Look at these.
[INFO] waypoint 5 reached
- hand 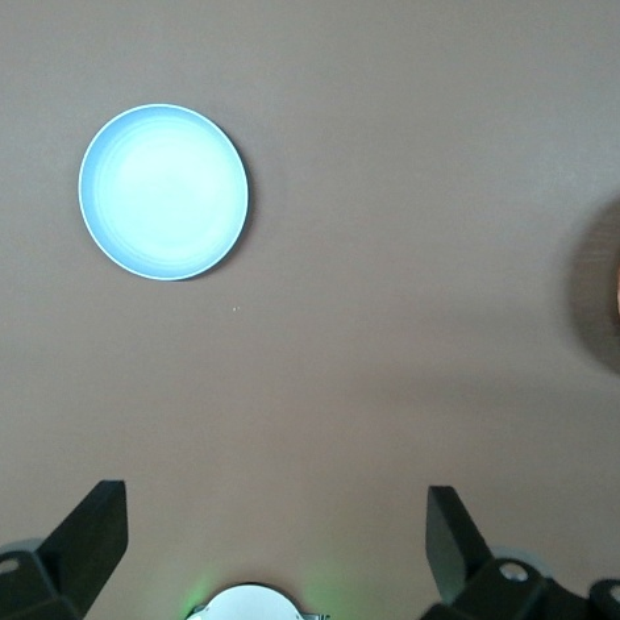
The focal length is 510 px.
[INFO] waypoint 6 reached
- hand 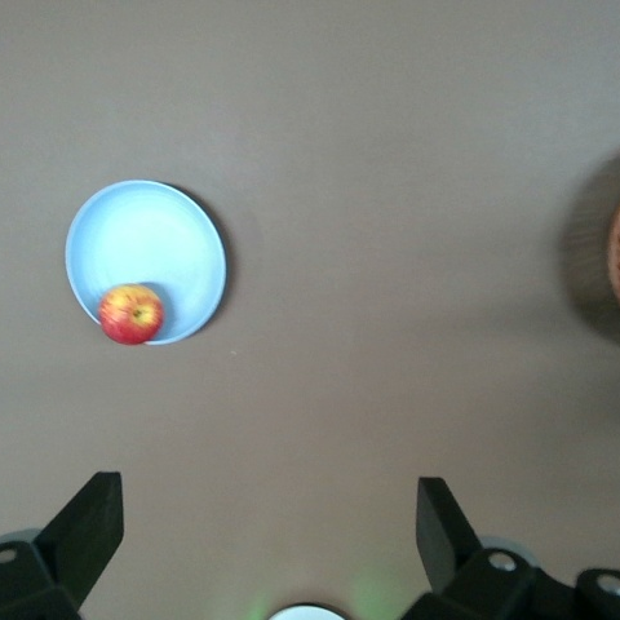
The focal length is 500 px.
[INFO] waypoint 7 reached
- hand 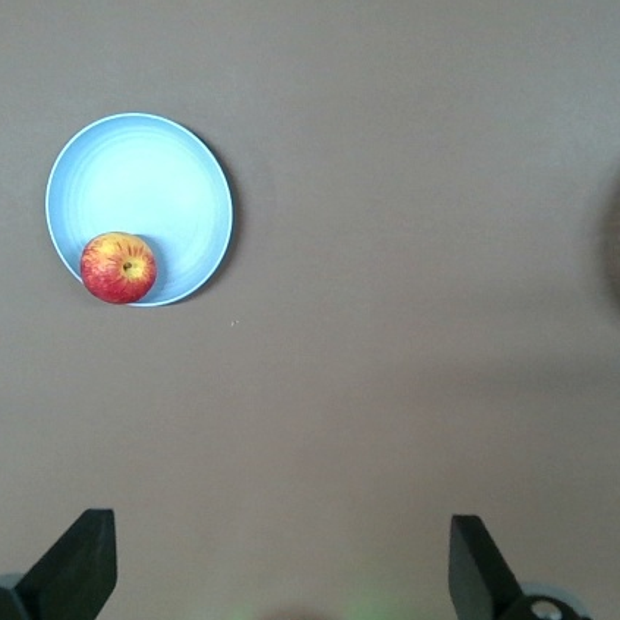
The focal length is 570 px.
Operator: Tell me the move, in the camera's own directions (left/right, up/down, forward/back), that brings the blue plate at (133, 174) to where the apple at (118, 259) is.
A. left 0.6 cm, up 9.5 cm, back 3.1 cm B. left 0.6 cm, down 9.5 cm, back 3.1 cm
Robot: B
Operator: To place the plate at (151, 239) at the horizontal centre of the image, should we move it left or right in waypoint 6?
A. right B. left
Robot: A
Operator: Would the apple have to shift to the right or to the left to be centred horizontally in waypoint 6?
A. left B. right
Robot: B
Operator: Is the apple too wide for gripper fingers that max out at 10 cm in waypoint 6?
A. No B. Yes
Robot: A
